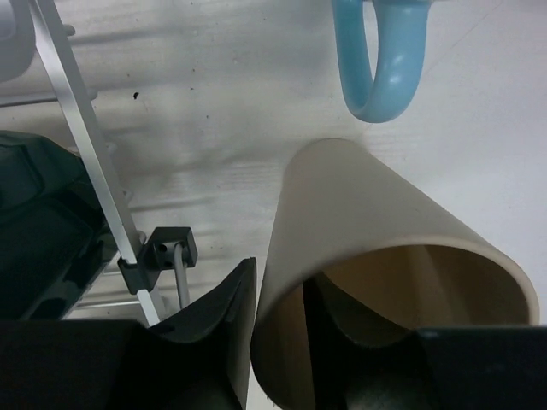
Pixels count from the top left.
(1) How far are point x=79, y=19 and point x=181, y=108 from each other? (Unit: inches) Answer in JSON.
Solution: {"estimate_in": 2.4}
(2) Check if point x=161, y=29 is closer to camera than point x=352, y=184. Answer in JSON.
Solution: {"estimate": false}
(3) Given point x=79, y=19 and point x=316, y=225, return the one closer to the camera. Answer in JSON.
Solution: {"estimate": "point x=316, y=225"}
